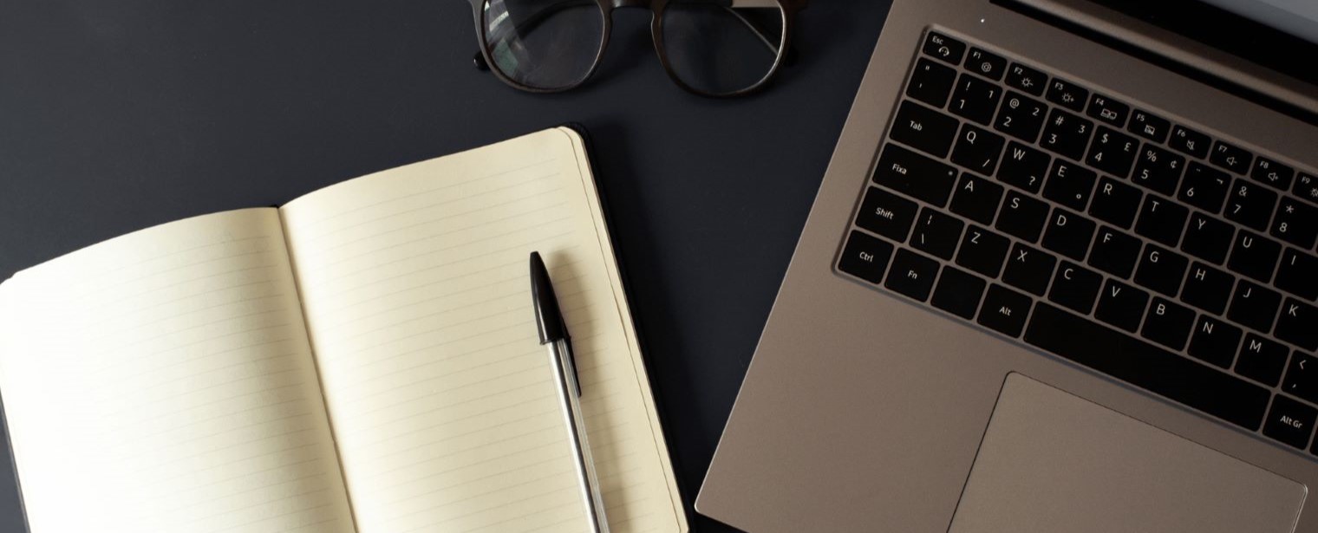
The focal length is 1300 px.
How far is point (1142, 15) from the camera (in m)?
0.516
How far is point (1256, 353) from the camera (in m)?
0.496
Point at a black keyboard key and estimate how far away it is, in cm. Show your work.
Location: (1147, 366)
Edge pixels: (1031, 321), (1262, 411)
Size in the image = √((1262 − 1031)² + (411 − 321)²) = 248 px
Physical size ≈ 9.6 cm
Distance from the camera = focal length × physical size ÷ size in the image = 1300 × 9.6 ÷ 248 = 50.3 cm
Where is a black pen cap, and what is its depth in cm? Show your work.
Location: (546, 303)
Edge pixels: (534, 251), (554, 341)
Size in the image = √((554 − 534)² + (341 − 251)²) = 92 px
Physical size ≈ 3.7 cm
Distance from the camera = focal length × physical size ÷ size in the image = 1300 × 3.7 ÷ 92 = 52.3 cm
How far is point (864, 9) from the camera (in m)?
0.568
